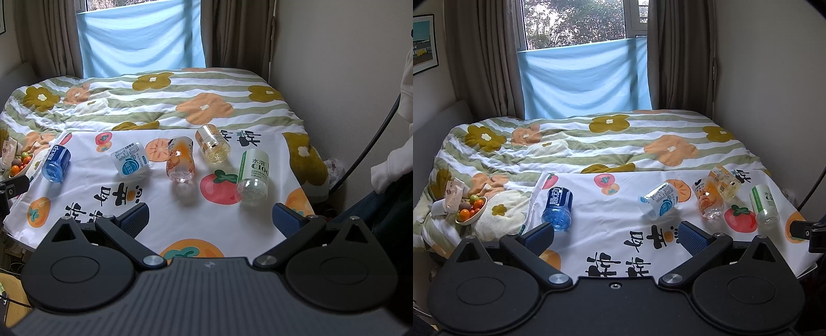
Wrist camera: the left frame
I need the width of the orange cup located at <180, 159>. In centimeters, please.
I'd put it at 5.3 centimeters.
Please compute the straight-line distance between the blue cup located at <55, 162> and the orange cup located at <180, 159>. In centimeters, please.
Roughly 32.8 centimeters in a straight line.
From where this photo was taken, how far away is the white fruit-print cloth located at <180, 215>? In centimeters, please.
It's about 35.9 centimeters away.
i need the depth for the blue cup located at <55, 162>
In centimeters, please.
Roughly 37.1 centimeters.
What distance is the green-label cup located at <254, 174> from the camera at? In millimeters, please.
353 millimeters, roughly.
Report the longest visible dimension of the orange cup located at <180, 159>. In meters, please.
Looks like 0.098 meters.
